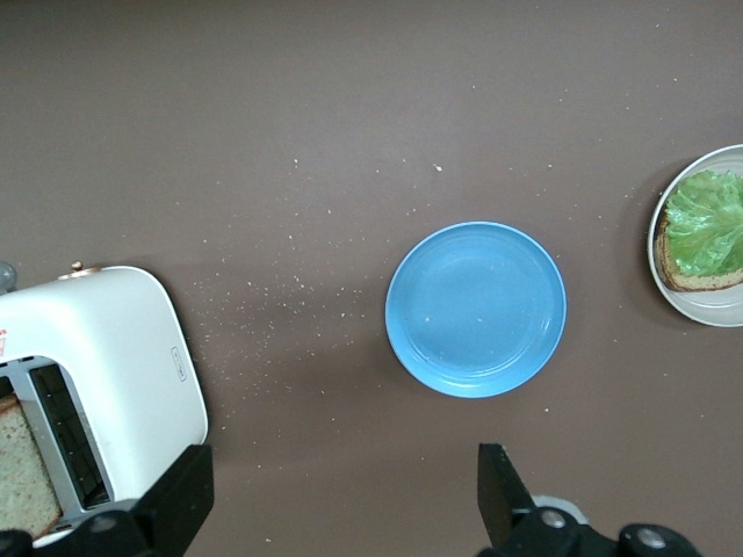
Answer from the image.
Question: If a wipe transition reveals the image starting from the left edge, is the gripper revealed after or before the toaster?
[a] before [b] after
Answer: [b]

Question: Which side border of the image, right or left, has more space between it and the toaster?
[a] left [b] right
Answer: [b]

